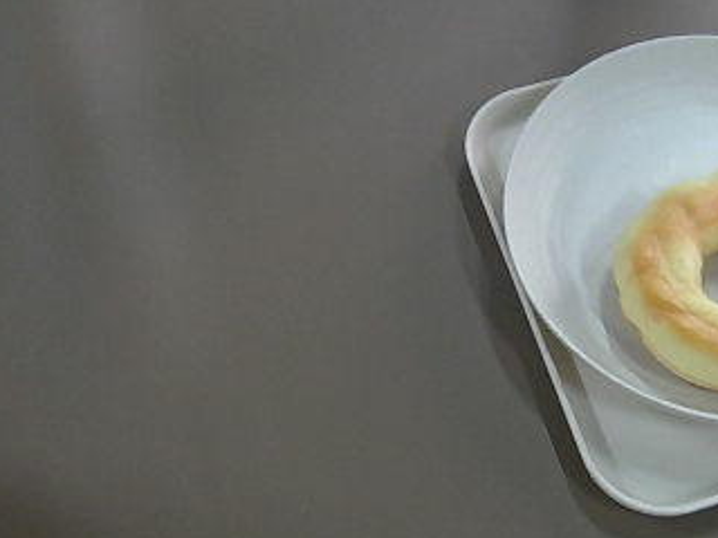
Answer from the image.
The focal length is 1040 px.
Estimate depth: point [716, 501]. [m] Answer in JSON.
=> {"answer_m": 0.406}
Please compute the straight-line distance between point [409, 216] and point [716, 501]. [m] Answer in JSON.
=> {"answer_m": 0.192}
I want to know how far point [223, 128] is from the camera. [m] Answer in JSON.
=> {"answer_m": 0.532}
